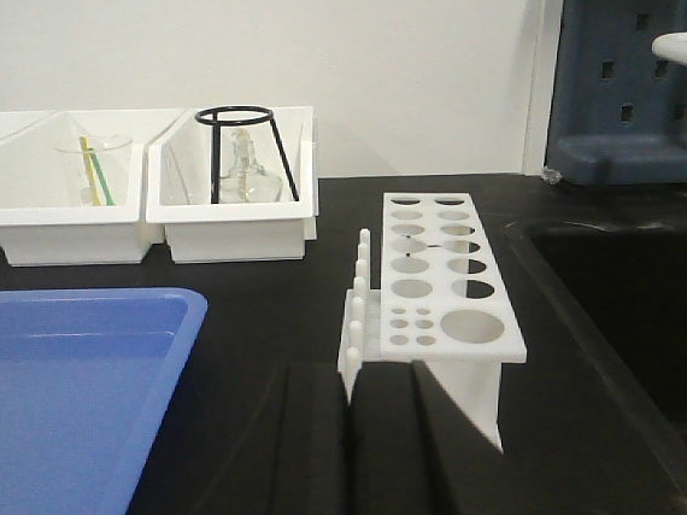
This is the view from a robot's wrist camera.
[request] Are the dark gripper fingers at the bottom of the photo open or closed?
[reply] Closed, or nearly so
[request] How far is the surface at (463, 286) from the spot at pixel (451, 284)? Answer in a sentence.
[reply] Measured in 3D, the distance from the surface at (463, 286) to the spot at pixel (451, 284) is 1.0 cm.
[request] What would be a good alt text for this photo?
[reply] A lab bench with a white holder full of round holes, a blue tray, white bins holding glassware, and a dark sink.
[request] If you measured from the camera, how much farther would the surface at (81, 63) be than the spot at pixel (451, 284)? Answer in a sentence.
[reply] Along the optical axis, the surface at (81, 63) is offset behind the spot at pixel (451, 284) by 43.4 cm.
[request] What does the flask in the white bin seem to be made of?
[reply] It seems to be made of clear glass.
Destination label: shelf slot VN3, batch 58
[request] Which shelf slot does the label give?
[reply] VN3
